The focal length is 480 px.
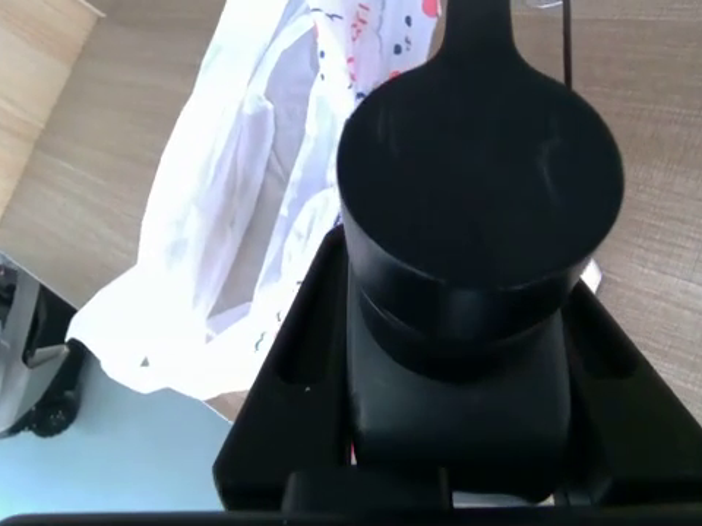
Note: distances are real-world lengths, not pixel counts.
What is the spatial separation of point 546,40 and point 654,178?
5.11 inches

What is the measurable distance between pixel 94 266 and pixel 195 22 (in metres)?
0.291

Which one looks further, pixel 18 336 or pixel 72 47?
pixel 18 336

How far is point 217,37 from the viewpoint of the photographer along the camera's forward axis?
16.91 inches

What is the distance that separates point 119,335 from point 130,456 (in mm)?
1305

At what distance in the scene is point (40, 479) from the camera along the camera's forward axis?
1596 mm

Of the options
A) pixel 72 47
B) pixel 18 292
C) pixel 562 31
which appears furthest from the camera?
pixel 18 292

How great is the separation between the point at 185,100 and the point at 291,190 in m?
0.253

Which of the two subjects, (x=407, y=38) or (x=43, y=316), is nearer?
(x=407, y=38)

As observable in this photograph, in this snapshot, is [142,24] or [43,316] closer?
[142,24]

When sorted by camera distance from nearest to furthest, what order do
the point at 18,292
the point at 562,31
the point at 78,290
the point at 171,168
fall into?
1. the point at 562,31
2. the point at 171,168
3. the point at 78,290
4. the point at 18,292

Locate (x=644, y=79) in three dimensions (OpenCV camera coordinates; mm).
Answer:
(186, -116, 283)

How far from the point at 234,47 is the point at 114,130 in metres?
0.228

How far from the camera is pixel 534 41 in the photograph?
330 mm

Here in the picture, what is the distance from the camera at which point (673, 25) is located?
0.281 m

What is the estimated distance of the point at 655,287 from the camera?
0.840ft

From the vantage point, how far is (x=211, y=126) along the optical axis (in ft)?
1.392

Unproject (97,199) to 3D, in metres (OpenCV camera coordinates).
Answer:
(-0.282, -0.071, 0.555)

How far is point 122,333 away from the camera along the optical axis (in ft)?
1.042

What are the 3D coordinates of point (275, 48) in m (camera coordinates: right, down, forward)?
(-0.065, -0.189, 0.424)

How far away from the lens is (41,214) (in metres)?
0.607

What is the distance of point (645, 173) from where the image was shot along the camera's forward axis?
27.2 centimetres

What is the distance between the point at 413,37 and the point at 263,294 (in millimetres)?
228
